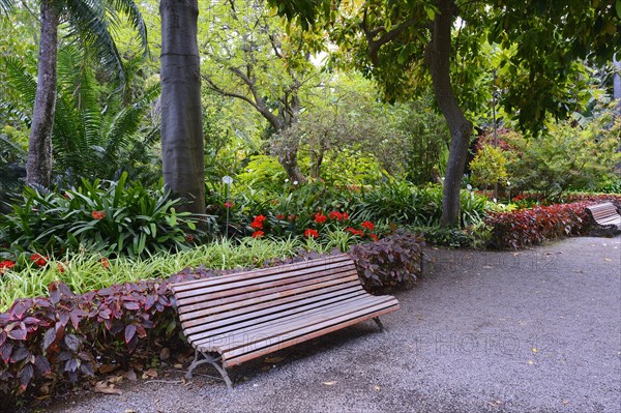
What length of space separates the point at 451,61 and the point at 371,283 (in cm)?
624

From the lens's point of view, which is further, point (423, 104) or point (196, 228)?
point (423, 104)

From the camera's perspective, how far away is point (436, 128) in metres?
13.9

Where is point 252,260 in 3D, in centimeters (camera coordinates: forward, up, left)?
(461, -58, 63)

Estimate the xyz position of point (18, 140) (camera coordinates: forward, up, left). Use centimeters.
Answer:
(1252, 193, 850)

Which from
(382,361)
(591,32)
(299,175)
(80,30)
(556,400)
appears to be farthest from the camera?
(299,175)

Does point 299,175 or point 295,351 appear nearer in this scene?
point 295,351

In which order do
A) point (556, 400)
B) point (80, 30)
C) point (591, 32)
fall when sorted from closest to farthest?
point (556, 400), point (591, 32), point (80, 30)

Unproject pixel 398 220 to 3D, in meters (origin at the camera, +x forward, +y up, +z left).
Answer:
(9.30, -0.31, -1.91)

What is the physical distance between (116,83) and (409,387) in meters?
9.59

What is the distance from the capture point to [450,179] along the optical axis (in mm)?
8805

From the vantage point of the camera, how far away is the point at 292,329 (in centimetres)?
344

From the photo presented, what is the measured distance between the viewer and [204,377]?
3.34 meters

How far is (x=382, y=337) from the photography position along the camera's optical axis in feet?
13.9

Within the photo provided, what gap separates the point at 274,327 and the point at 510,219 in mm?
6931

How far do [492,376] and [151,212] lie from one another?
4.10m

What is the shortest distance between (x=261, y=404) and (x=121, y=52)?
12982mm

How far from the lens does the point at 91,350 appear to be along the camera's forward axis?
3.27 metres

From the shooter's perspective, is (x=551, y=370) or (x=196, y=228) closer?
(x=551, y=370)

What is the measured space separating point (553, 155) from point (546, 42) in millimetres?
8680

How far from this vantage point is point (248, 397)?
119 inches

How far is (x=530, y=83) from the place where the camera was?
7949mm

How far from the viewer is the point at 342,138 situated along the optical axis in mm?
9844
